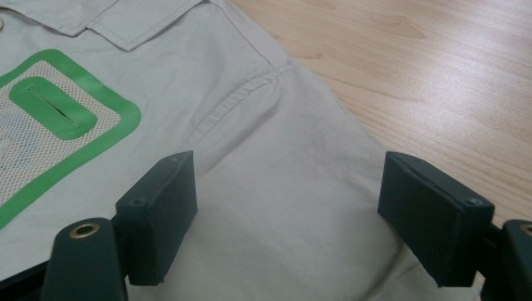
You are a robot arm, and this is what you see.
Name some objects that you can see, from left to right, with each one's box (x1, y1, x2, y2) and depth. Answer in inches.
beige cloth shirt: [0, 0, 473, 301]; 4.8 in
green mesh pouch: [0, 50, 141, 228]; 5.4 in

